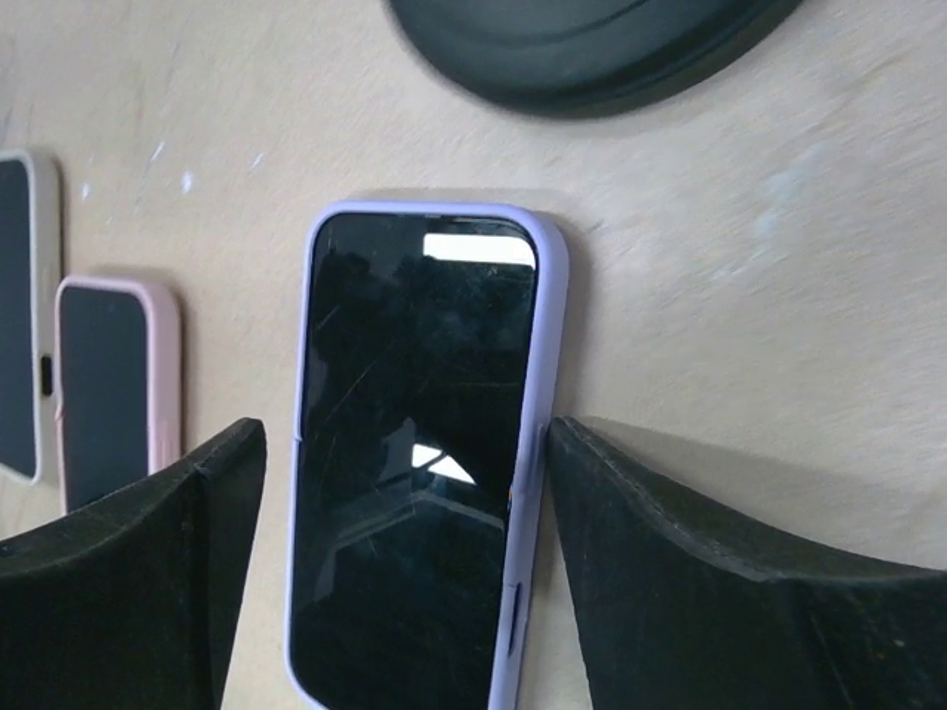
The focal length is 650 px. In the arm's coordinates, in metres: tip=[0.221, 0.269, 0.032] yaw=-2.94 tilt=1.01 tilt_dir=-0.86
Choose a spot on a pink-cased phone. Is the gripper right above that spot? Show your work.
Pink-cased phone: pixel (102, 302)
Where the gripper would land: (422, 427)
Error right in the picture ≈ -0.151 m
Error up in the picture ≈ 0.033 m
Picture right, in the arm's axes = (cos(yaw), sin(yaw)) = (cos(-2.94), sin(-2.94)) = (-0.980, -0.200)
Picture up, in the arm's axes = (-sin(yaw), cos(yaw)) = (0.200, -0.980)
Move = error right × picture right + error up × picture up = -0.151 × (-0.980, -0.200) + 0.033 × (0.200, -0.980) = (0.155, -0.002) m
Goal = tip + move = (0.221, 0.269) + (0.155, -0.002) = (0.376, 0.267) m
Distance to move = √(0.155² + (-0.002)²) = 0.155 m
Lined up (within 0.02 m)? 0.155 ≥ 0.02, so no
